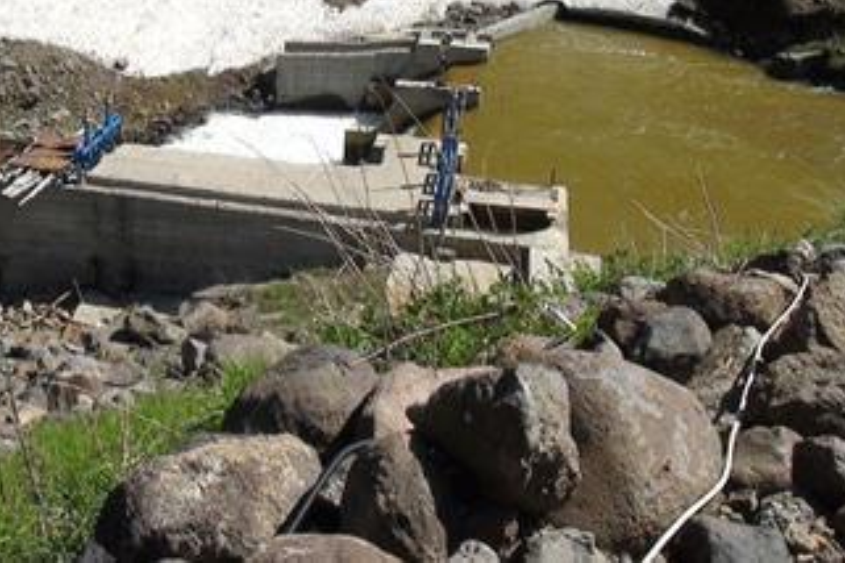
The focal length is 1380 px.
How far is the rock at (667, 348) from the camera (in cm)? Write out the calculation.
Opposite edges: (640, 324), (707, 353)
Real span ≈ 23.7 cm
Apparent span = √((707 - 640)² + (353 - 324)²) = 73 px
Depth = focal length · real span / apparent span = 1380 · 23.7 / 73 = 448.0 cm
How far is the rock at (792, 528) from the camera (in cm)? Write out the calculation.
Opposite edges: (765, 496), (832, 551)
Real span ≈ 23.4 cm
Apparent span = √((832 - 765)² + (551 - 496)²) = 87 px
Depth = focal length · real span / apparent span = 1380 · 23.4 / 87 = 371.2 cm
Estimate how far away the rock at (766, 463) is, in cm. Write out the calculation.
Opposite edges: (732, 484), (802, 436)
Real span ≈ 23.8 cm
Apparent span = √((802 - 732)² + (484 - 436)²) = 85 px
Depth = focal length · real span / apparent span = 1380 · 23.8 / 85 = 386.4 cm
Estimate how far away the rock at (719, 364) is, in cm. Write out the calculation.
Opposite edges: (752, 326), (704, 405)
Real span ≈ 30.1 cm
Apparent span = √((752 - 704)² + (405 - 326)²) = 92 px
Depth = focal length · real span / apparent span = 1380 · 30.1 / 92 = 451.5 cm
